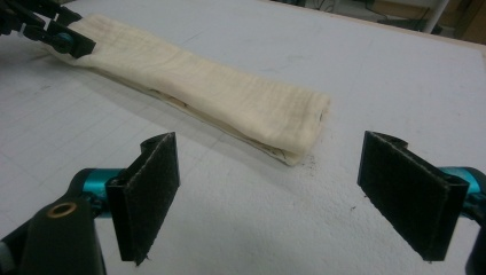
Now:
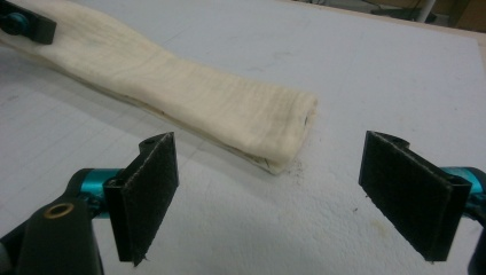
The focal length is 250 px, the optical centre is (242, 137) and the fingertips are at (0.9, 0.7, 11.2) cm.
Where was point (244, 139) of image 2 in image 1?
[263, 132]
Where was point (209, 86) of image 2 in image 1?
[229, 83]
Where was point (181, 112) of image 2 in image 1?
[206, 105]
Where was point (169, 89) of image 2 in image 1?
[193, 84]
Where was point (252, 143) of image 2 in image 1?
[271, 136]
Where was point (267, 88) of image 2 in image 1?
[283, 88]
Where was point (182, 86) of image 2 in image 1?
[205, 82]
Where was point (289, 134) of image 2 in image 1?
[305, 129]
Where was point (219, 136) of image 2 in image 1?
[240, 129]
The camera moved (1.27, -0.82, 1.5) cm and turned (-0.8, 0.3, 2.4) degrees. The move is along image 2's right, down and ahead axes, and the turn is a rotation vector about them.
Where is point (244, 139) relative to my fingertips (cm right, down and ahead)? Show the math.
Match in image 1: (263, 132)
Lens distortion: small
With the camera's turn undone = (263, 132) rotated by (0.8, -0.3, -2.4) degrees = (261, 128)
Parallax in x = 261 - 244 = 17 px
Pixels from centre = 261 - 242 = 19 px
Depth = (focal length * move right - pixels from centre * move ahead) / parallax = (250 * 1.27 - 19 * 1.5) / 17 = (317.5 - 28.5) / 17 = 289 / 17 = 17.0 cm
Right of the camera = (x - centre x) * depth / focal length = (244 - 242) * 17.0 / 250 = 0.1 cm
Down from the camera = (y - centre y) * depth / focal length = (139 - 137) * 17.0 / 250 = 0.1 cm
Offset = (right, down, depth) - fingertips = (0.1, 0.1, 17.0) - (0.9, 0.7, 11.2) = (-0.8, -0.6, 5.8) cm
Between the fingers? no
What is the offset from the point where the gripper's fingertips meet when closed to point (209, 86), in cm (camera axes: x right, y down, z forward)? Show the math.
Match in image 1: (229, 83)
Lens distortion: small
With the camera's turn undone = (229, 83) rotated by (0.8, -0.3, -2.4) degrees = (225, 80)
Parallax in x = 225 - 209 = 16 px
Pixels from centre = 225 - 242 = -17 px
Depth = (focal length * move right - pixels from centre * move ahead) / parallax = (250 * 1.27 - (-17) * 1.5) / 16 = (317.5 - (-25.5)) / 16 = 343 / 16 = 21.4 cm
Right of the camera = (x - centre x) * depth / focal length = (209 - 242) * 21.4 / 250 = -2.8 cm
Down from the camera = (y - centre y) * depth / focal length = (86 - 137) * 21.4 / 250 = -4.4 cm
Offset = (right, down, depth) - fingertips = (-2.8, -4.4, 21.4) - (0.9, 0.7, 11.2) = (-3.7, -5.1, 10.2) cm
Between the fingers? no
